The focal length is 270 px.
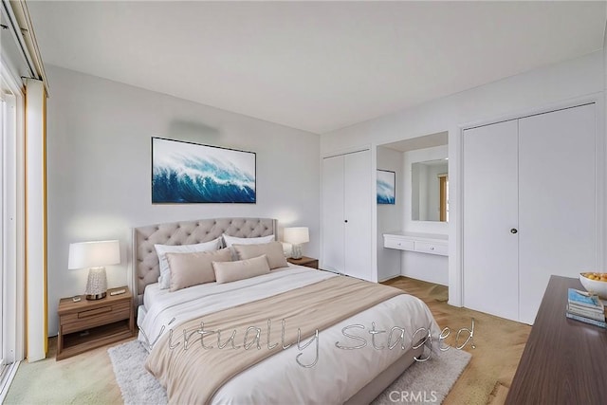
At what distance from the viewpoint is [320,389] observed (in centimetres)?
130

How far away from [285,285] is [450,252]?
7.00 ft

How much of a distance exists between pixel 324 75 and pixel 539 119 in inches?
85.5

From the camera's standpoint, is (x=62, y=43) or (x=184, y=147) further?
(x=184, y=147)

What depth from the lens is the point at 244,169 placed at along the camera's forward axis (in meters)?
3.82

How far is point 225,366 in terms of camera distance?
4.13 feet

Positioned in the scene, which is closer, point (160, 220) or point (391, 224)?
point (160, 220)

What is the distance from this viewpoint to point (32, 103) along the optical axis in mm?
2158

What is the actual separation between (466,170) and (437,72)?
3.95 ft

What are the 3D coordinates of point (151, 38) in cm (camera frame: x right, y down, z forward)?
(-118, -128, 212)

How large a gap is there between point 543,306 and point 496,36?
2005mm

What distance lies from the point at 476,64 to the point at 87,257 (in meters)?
3.95

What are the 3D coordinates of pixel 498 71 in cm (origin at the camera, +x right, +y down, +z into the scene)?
(195, -131, 272)

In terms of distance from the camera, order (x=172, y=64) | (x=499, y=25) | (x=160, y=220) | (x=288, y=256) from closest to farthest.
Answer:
(x=499, y=25)
(x=172, y=64)
(x=160, y=220)
(x=288, y=256)

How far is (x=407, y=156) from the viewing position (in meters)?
4.59

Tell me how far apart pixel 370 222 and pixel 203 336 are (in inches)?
123

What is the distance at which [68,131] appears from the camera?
2.58 m

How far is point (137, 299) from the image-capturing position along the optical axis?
2.76m

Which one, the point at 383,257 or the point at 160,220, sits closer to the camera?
the point at 160,220

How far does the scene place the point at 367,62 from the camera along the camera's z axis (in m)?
2.49

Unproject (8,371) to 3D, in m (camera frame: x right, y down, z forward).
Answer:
(-2.20, 1.26, 2.03)

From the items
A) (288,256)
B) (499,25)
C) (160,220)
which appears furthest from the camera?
(288,256)

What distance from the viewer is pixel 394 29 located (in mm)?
2049
